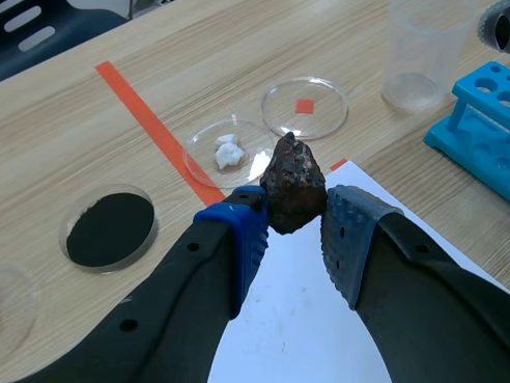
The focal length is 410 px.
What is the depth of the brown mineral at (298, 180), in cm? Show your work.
Real size ≈ 2.2 cm
Endpoints: (263, 188), (323, 175)
Size in the image = √((323 − 263)² + (188 − 175)²) = 61 px
Depth = focal length × real size / size in the image = 410 × 2.2 / 61 = 14.8 cm
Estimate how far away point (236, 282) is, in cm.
12.3
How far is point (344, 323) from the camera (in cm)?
30.4
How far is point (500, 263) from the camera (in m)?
0.32
